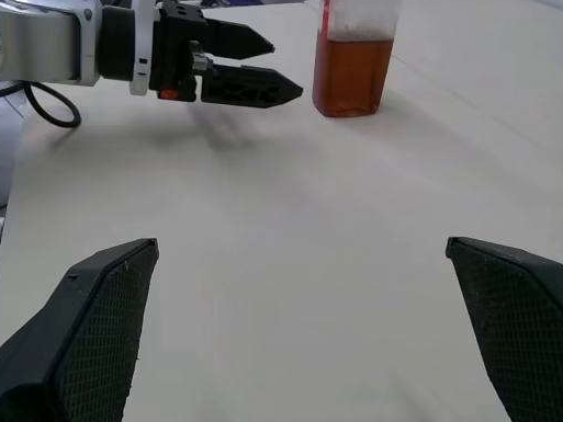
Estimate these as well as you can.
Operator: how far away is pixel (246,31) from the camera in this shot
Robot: ~343 millimetres
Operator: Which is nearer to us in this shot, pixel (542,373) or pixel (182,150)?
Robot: Pixel (542,373)
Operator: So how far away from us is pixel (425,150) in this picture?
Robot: ~368 millimetres
